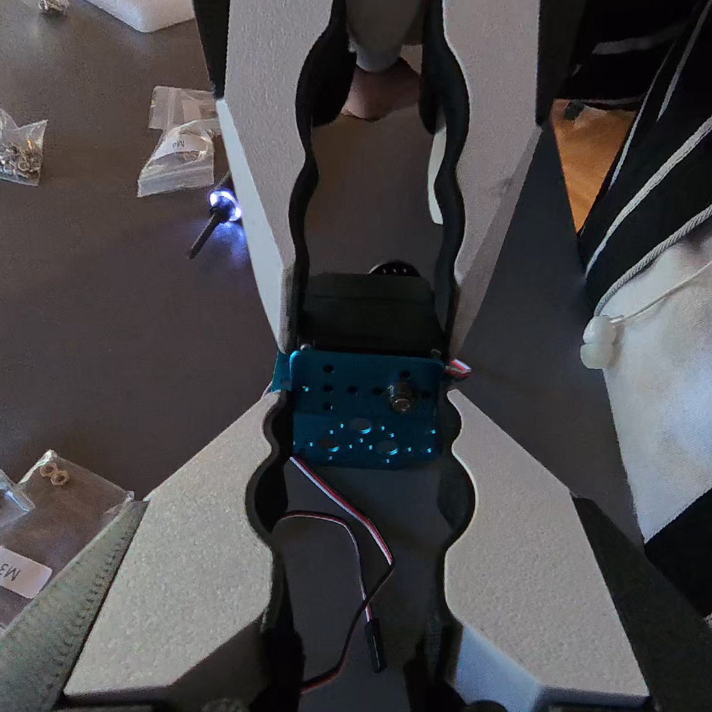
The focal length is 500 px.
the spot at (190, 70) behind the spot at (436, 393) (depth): 21.8 centimetres.
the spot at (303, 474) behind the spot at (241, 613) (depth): 11.4 centimetres.
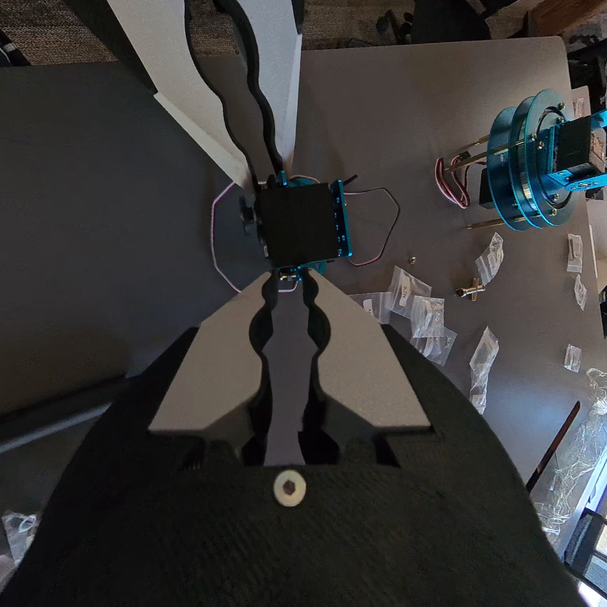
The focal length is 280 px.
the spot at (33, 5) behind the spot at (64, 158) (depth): 69.1 centimetres.
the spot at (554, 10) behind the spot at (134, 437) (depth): 219.7 centimetres.
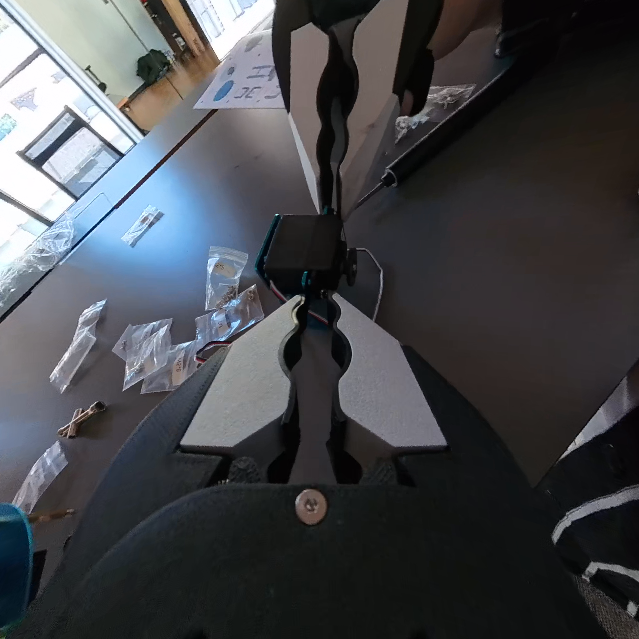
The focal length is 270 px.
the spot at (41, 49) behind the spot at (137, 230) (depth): 171.4 centimetres.
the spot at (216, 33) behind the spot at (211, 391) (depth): 279.0 centimetres.
